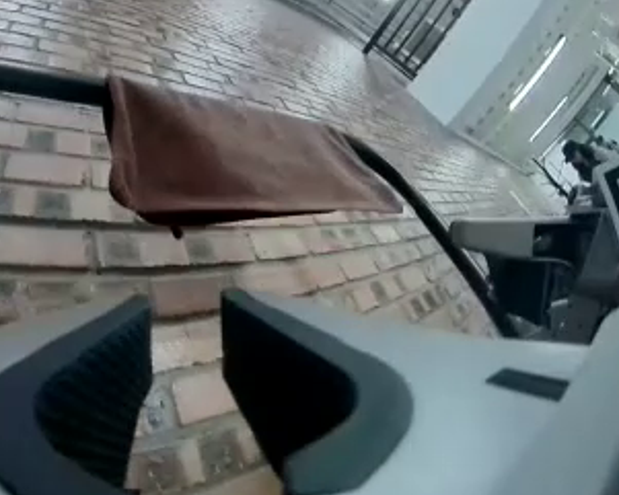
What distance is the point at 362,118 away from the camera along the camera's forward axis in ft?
4.494

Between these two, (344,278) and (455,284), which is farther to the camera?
(455,284)

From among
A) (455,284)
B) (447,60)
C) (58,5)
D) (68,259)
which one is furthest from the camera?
(447,60)

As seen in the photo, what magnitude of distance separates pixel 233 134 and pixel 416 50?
4.235 meters

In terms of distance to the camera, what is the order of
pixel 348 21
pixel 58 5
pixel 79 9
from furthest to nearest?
pixel 348 21 > pixel 79 9 > pixel 58 5

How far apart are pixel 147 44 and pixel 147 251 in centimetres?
64.0

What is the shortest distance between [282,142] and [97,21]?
0.753m

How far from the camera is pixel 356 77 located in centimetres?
203.6

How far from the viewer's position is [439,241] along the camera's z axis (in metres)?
0.425

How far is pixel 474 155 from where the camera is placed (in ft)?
10.506

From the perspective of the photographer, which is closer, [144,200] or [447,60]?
[144,200]

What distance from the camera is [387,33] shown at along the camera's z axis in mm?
3689

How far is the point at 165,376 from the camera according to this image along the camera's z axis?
0.317 m

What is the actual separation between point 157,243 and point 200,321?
115 millimetres

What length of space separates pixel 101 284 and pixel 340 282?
40.7 centimetres

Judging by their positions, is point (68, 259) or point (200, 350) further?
point (200, 350)

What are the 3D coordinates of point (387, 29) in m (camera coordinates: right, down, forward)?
(1.268, -2.761, 3.677)

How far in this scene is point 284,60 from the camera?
1260 millimetres

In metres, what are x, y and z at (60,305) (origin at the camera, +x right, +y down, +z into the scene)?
(-0.242, 0.079, 0.263)

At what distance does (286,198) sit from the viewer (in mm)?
244

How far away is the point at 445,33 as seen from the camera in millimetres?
3082

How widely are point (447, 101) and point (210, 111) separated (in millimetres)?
3629

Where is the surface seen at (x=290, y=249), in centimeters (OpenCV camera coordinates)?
(-3.1, 0.4, 56.1)
